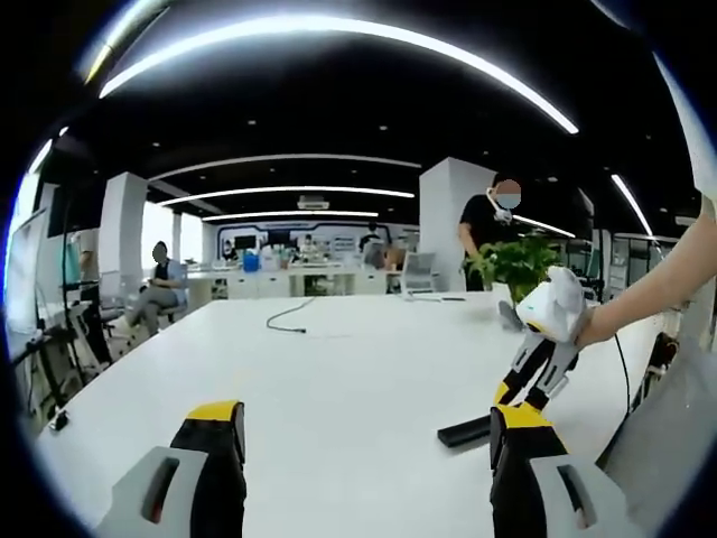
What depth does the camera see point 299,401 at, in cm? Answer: From the viewpoint of this photo, point 299,401 is 31.2 cm away.
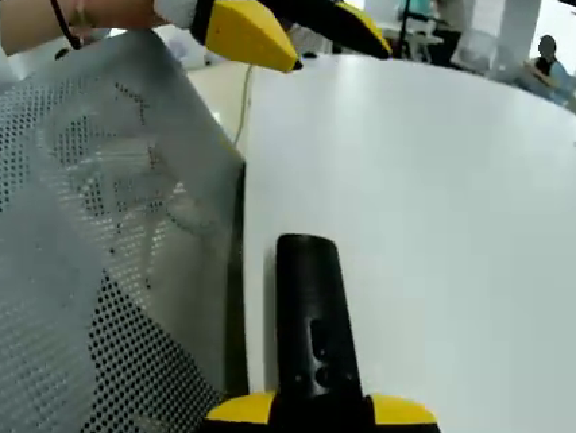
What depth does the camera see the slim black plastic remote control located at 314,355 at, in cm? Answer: From the viewpoint of this photo, the slim black plastic remote control located at 314,355 is 10.7 cm away.
